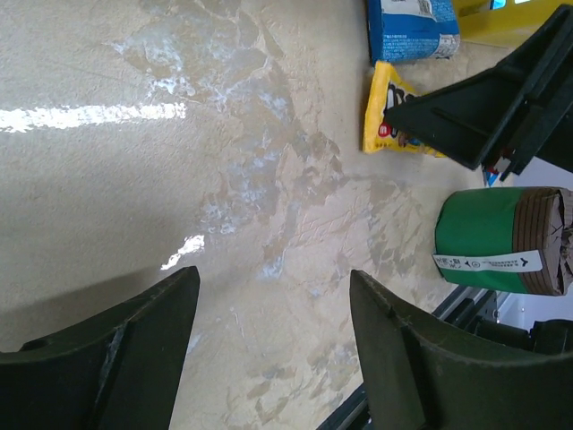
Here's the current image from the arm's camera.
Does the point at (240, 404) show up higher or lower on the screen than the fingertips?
Lower.

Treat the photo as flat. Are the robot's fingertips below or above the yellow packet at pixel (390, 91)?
Below.

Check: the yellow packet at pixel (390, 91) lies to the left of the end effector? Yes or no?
No.

